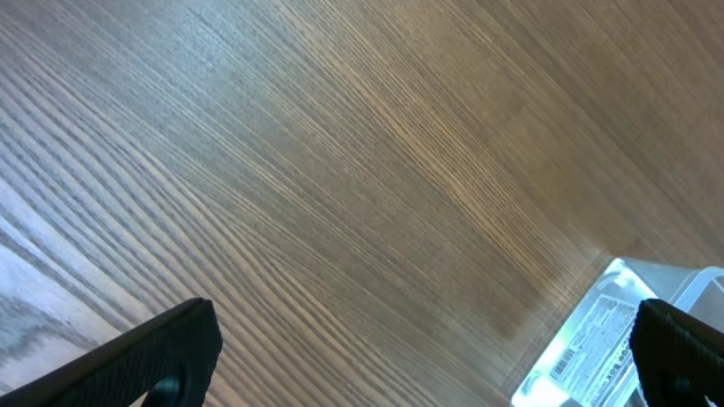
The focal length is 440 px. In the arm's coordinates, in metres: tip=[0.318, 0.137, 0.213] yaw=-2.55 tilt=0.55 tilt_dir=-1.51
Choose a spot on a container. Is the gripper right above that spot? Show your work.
Container: at (582, 373)
Where the gripper would land: (332, 214)
Offset right in the picture ≈ 0.170 m
Offset up in the picture ≈ -0.111 m
Picture right, in the arm's axes = (cos(yaw), sin(yaw)) = (cos(-2.55), sin(-2.55)) = (-0.830, -0.558)
Picture up, in the arm's axes = (-sin(yaw), cos(yaw)) = (0.558, -0.830)
Move = offset right × picture right + offset up × picture up = 0.170 × (-0.830, -0.558) + (-0.111) × (0.558, -0.830) = (-0.203, -0.003) m
Target = tip + move = (0.318, 0.137) + (-0.203, -0.003) = (0.115, 0.134) m
Length of the move = √((-0.203)² + (-0.003)²) = 0.203 m
Lined up (within 0.02 m)? 0.203 ≥ 0.02, so no
